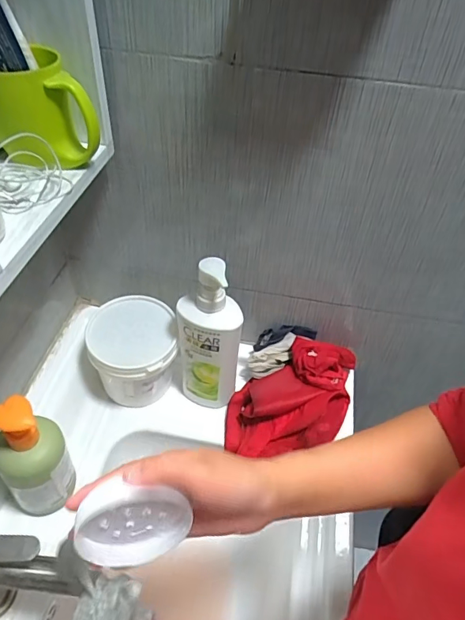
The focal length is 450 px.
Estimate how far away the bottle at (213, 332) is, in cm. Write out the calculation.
Edge pixels: (210, 257), (210, 408)
Real span ~ 20.2 cm
Apparent span = 408 - 257 = 151 px
Distance = focal length * real span / apparent span = 450 * 20.2 / 151 = 60.2 cm
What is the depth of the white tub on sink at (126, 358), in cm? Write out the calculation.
Edge pixels: (131, 295), (131, 407)
Real span ~ 16.3 cm
Apparent span = 407 - 295 = 112 px
Distance = focal length * real span / apparent span = 450 * 16.3 / 112 = 65.5 cm
